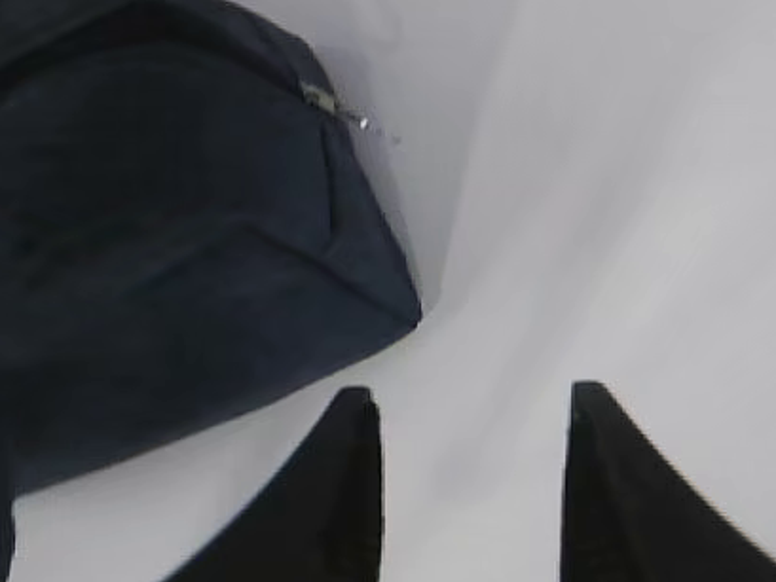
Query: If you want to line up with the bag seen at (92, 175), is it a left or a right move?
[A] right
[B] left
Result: [B]
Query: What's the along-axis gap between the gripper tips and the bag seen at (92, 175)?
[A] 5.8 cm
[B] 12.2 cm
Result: [B]
